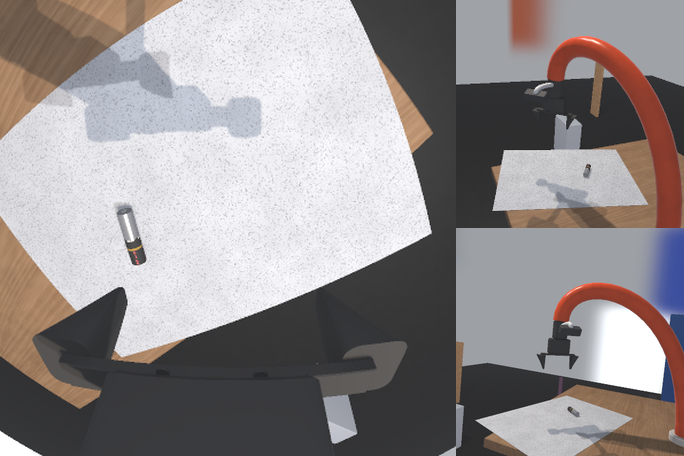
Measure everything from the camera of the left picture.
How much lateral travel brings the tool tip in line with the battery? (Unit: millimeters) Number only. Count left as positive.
+108
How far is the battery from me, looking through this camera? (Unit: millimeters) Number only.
344
